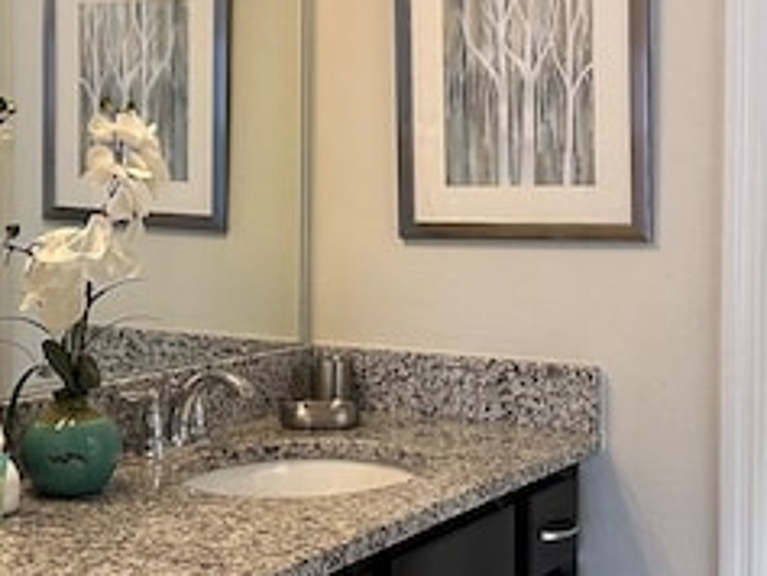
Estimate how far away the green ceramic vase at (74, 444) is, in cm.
184.9
